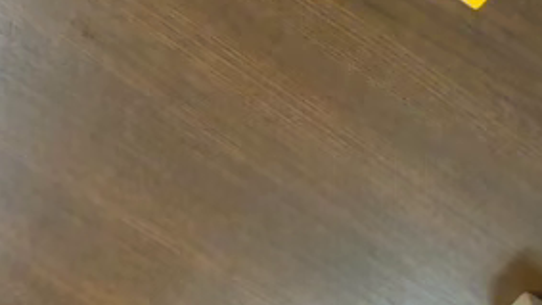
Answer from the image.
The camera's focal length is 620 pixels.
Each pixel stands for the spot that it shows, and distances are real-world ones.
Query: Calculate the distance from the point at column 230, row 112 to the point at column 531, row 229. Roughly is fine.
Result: In the real scene, the point at column 230, row 112 and the point at column 531, row 229 are separated by 17 cm, point to point.
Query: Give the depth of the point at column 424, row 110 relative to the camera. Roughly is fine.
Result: From the lens, the point at column 424, row 110 is about 31 cm away.
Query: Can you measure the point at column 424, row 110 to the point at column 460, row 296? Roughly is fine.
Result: The direct distance between the point at column 424, row 110 and the point at column 460, row 296 works out to 11 cm.
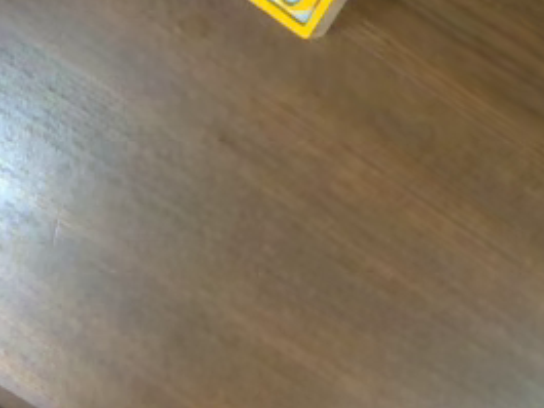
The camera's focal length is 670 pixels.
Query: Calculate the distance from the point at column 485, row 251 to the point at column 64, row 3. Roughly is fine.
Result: In the real scene, the point at column 485, row 251 and the point at column 64, row 3 are separated by 23 cm, point to point.
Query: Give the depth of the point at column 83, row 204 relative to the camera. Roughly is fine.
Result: From the lens, the point at column 83, row 204 is about 37 cm away.
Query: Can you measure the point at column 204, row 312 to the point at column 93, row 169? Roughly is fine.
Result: The direct distance between the point at column 204, row 312 and the point at column 93, row 169 works out to 9 cm.
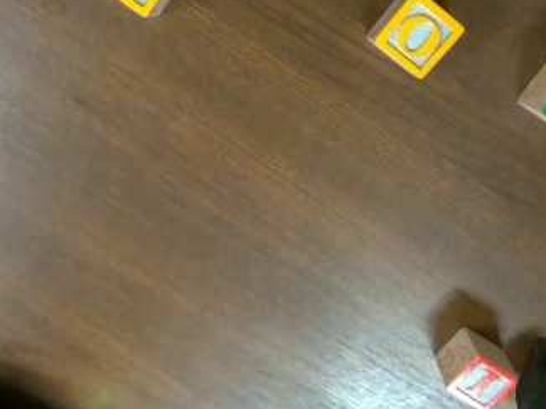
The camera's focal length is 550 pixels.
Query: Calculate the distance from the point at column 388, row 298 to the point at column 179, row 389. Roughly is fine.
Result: In the real scene, the point at column 388, row 298 and the point at column 179, row 389 are separated by 16 cm, point to point.
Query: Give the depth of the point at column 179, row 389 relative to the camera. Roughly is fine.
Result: From the lens, the point at column 179, row 389 is about 38 cm away.
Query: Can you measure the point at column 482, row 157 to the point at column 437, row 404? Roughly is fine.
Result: The direct distance between the point at column 482, row 157 and the point at column 437, row 404 works out to 17 cm.
